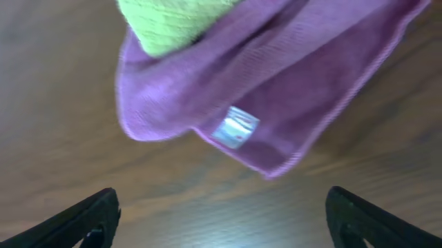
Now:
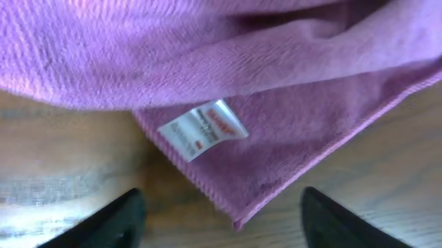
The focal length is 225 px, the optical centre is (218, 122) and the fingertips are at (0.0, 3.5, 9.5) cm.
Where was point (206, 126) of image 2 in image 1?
[238, 123]
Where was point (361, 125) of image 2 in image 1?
[366, 74]
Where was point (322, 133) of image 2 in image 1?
[331, 94]
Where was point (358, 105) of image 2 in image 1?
[357, 58]
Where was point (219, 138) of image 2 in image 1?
[249, 128]
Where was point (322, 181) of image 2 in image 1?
[356, 128]
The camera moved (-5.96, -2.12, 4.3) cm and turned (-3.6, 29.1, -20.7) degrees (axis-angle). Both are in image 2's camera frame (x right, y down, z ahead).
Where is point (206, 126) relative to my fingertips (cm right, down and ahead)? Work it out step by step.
Match in image 1: (238, 123)
Lens distortion: small
With the camera's turn undone = (238, 123) rotated by (3.6, -29.1, 20.7) degrees = (121, 94)
Disparity in x = 121 − 206 = -85 px
Pixels from centre = 121 − 218 = -97 px
Depth = (focal length × move right − pixels from centre × move ahead) / disparity = (225 × (-5.96) − (-97) × 4.3) / (-85) = (-1341 − (-417.1)) / (-85) = -923.9 / (-85) = 10.9 cm
Right of the camera = (x − centre x) × depth / focal length = (206 − 218) × 10.9 / 225 = -0.6 cm
Down from the camera = (y − centre y) × depth / focal length = (126 − 122) × 10.9 / 225 = 0.2 cm
Offset = (right, down, depth) − fingertips = (-0.6, 0.2, 10.9) − (0.0, 3.5, 9.5) = (-0.6, -3.3, 1.4) cm
Is that point where the fingertips would close? no
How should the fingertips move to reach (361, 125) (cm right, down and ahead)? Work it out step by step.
Match in image 1: (366, 74)
Lens distortion: small
With the camera's turn undone = (366, 74) rotated by (3.6, -29.1, 20.7) degrees = (245, 97)
Disparity in x = 245 − 361 = -116 px
Pixels from centre = 245 − 218 = 27 px
Depth = (focal length × move right − pixels from centre × move ahead) / disparity = (225 × (-5.96) − 27 × 4.3) / (-116) = (-1341 − 116.1) / (-116) = -1457.1 / (-116) = 12.6 cm
Right of the camera = (x − centre x) × depth / focal length = (361 − 218) × 12.6 / 225 = 8.0 cm
Down from the camera = (y − centre y) × depth / focal length = (125 − 122) × 12.6 / 225 = 0.2 cm
Offset = (right, down, depth) − fingertips = (8.0, 0.2, 12.6) − (0.0, 3.5, 9.5) = (8.0, -3.3, 3.1) cm
Is that point where the fingertips would close? no
